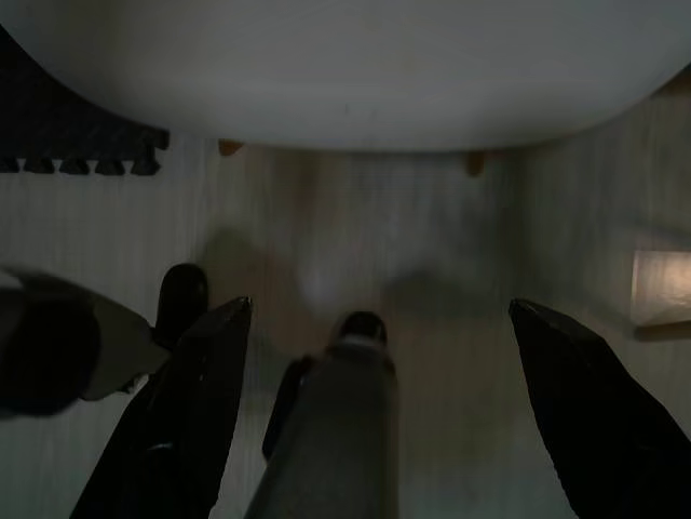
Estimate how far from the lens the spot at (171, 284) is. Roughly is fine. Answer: Looking through the camera, the spot at (171, 284) is about 60 cm away.
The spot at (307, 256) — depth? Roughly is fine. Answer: From the viewpoint of this photo, the spot at (307, 256) is 61 cm away.
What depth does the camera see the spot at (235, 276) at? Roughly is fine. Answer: The spot at (235, 276) lies at roughly 61 cm from the camera.
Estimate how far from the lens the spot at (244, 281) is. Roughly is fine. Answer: From the viewpoint of this photo, the spot at (244, 281) is 61 cm away.
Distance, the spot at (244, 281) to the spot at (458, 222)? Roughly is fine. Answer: The distance separating the spot at (244, 281) and the spot at (458, 222) is roughly 31 cm.
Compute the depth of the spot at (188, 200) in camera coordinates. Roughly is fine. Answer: Measured from the camera, the spot at (188, 200) is 62 cm away.
